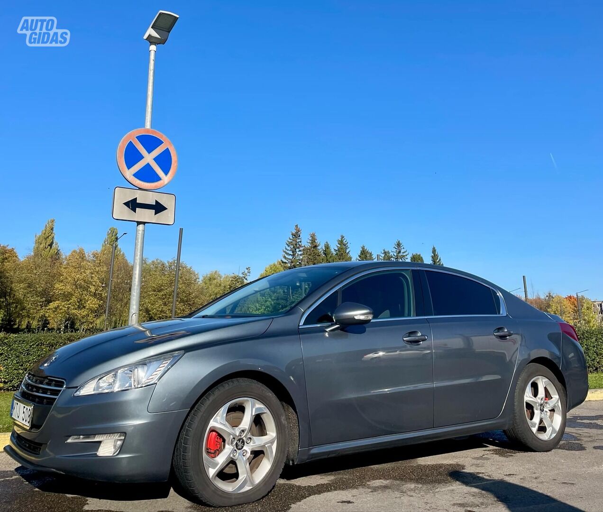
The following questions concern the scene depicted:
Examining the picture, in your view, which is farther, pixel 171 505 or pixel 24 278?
pixel 24 278

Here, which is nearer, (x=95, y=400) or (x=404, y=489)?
(x=95, y=400)

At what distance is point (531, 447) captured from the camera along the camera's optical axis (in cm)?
500

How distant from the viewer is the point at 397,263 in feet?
15.7

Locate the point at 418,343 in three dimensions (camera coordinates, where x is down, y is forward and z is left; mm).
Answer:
(694, 4355, -931)

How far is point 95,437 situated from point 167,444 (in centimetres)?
41

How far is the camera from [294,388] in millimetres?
3686

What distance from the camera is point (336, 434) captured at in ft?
12.6

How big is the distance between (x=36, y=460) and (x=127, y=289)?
60.6 metres

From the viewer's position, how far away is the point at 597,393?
974 cm

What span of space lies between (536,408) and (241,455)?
303 centimetres

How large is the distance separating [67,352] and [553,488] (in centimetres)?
349

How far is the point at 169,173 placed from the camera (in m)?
6.45

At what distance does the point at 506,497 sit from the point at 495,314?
187 centimetres

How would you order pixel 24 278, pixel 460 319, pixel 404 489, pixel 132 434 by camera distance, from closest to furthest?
pixel 132 434 < pixel 404 489 < pixel 460 319 < pixel 24 278

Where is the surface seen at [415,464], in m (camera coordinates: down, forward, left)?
(1.73, 4.56, -0.95)

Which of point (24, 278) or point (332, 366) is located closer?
point (332, 366)

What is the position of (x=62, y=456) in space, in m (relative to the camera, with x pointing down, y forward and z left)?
(1.15, 3.15, 1.37)

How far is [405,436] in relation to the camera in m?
4.20

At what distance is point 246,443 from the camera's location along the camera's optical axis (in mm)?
3484

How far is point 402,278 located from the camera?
4727 mm

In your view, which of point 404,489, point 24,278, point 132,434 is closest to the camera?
point 132,434

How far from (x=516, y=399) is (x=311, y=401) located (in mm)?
2211
